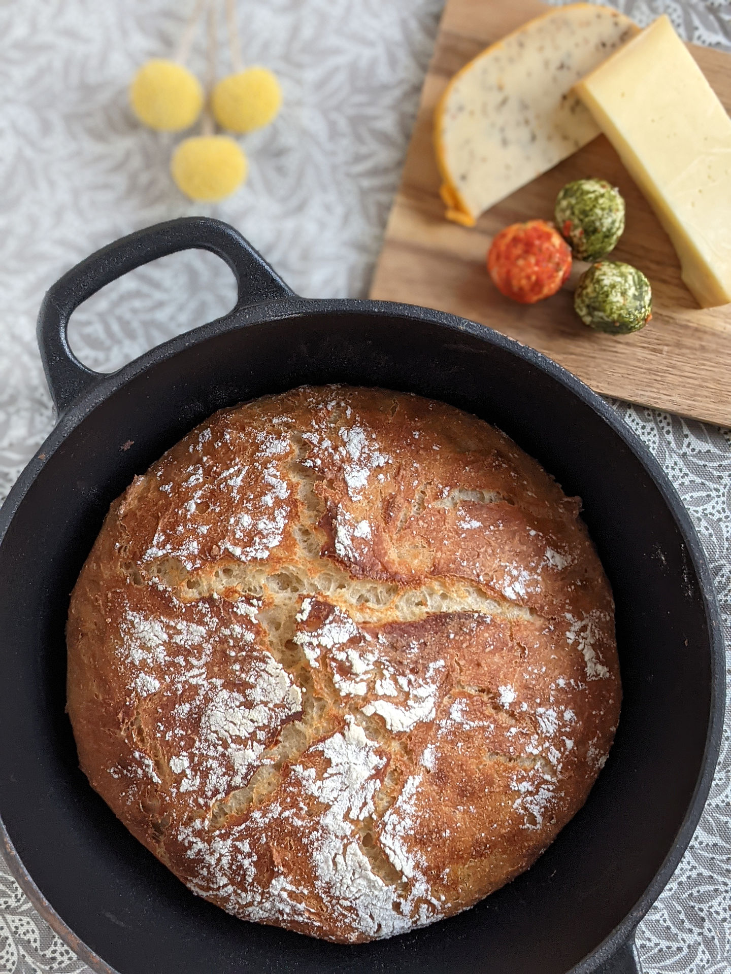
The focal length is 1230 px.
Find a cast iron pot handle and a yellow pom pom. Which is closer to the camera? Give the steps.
Cast iron pot handle: pixel (125, 261), depth ~ 46.2 cm
Yellow pom pom: pixel (208, 167), depth ~ 53.8 cm
Compare the depths: 46.2 < 53.8
Closer to the camera: cast iron pot handle
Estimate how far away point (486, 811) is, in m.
0.468
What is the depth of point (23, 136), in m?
0.563
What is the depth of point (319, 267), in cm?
55.5
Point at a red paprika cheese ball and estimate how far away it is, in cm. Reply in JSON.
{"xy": [529, 261], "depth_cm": 52.2}
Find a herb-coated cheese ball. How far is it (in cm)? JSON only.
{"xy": [591, 217], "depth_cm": 52.3}
